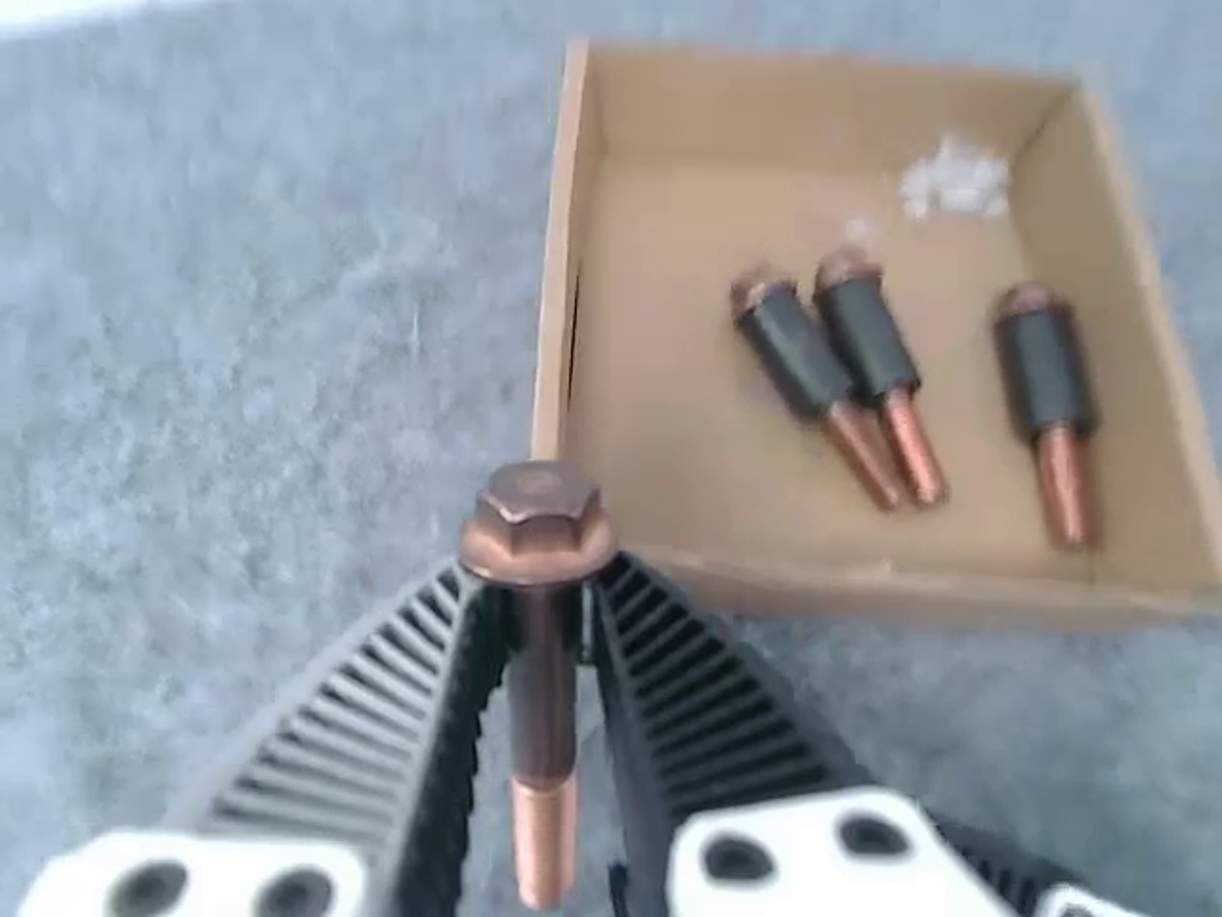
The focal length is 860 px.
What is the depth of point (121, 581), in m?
0.215
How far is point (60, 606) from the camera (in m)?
0.212
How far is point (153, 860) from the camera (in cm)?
6.9
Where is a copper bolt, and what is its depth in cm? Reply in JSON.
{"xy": [537, 539], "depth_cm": 10.8}
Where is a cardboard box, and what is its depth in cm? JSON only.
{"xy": [707, 163], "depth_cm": 28.1}
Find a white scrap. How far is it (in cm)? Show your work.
Location: (961, 180)
Opposite edges: (901, 178), (1008, 175)
Span in the image = √((1008 - 901)² + (178 - 175)²) = 107 px
True span ≈ 3.2 cm
Distance = focal length × true span / span in the image = 860 × 3.2 / 107 = 25.7 cm
